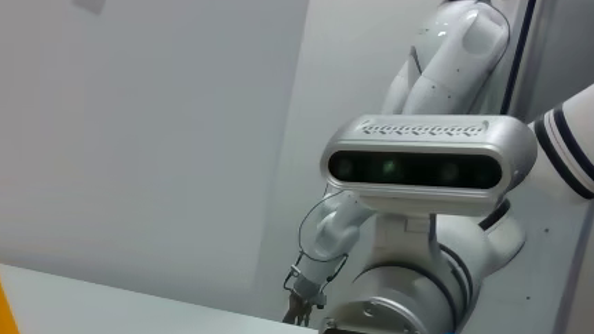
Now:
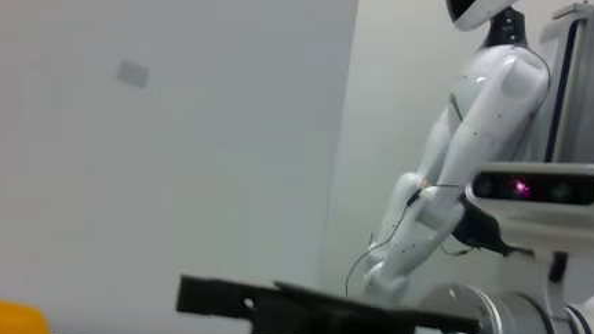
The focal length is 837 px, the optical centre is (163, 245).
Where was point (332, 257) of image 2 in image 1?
[288, 206]
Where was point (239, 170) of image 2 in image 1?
[193, 105]
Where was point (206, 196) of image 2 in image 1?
[159, 130]
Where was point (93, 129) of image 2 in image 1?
[46, 55]
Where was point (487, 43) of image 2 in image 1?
out of view
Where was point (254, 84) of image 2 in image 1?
[212, 17]
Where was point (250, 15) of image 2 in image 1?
out of view
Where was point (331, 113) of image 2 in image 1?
[288, 51]
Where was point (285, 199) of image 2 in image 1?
[239, 136]
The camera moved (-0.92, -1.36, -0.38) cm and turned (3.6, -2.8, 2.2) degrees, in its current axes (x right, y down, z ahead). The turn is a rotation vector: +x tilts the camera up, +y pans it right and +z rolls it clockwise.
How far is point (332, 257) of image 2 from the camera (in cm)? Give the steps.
In image 1: (288, 206)
Lens distortion: small
With the camera's turn undone = (288, 206) rotated by (-3.6, 2.8, -2.2) degrees = (329, 253)
Disparity in y = 253 − 257 = -4 px, too small to triangulate
Estimated depth ≈ 263.5 cm
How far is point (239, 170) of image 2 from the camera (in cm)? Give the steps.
In image 1: (193, 105)
Lens distortion: small
With the camera's turn undone = (193, 105) rotated by (-3.6, 2.8, -2.2) degrees = (229, 156)
Disparity in y = 156 − 170 = -14 px
Pixels from centre = 156 − 245 = -89 px
Depth = (focal length × move down − pixels from centre × move ahead) ÷ disparity = (837 × (-1.36) − (-89) × (-0.38)) ÷ (-14) = (-1138.32 − 33.82) ÷ (-14) = -1172.14 ÷ (-14) = 83.7 cm
